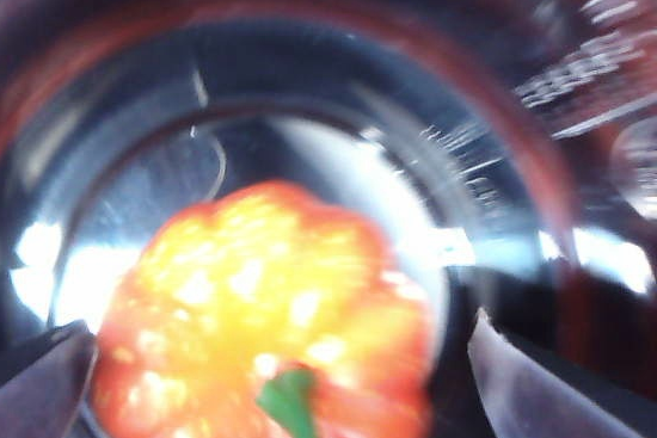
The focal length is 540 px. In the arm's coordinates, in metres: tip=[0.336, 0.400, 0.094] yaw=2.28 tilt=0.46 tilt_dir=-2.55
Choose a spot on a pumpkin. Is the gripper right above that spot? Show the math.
Pumpkin: pixel (263, 333)
Where the gripper would land: (283, 329)
Error right in the image ≈ -0.006 m
Error up in the image ≈ 0.002 m
Image right, in the arm's axes = (cos(yaw), sin(yaw)) = (cos(2.28), sin(2.28)) = (-0.651, 0.759)
Image up, in the arm's axes = (-sin(yaw), cos(yaw)) = (-0.759, -0.651)
Move = error right × image right + error up × image up = -0.006 × (-0.651, 0.759) + 0.002 × (-0.759, -0.651) = (0.002, -0.006) m
New position = tip + move = (0.336, 0.400) + (0.002, -0.006) = (0.338, 0.394) m
Distance to move = √(0.002² + (-0.006)²) = 0.006 m
Lined up (within 0.02 m)? 0.006 < 0.02, so yes
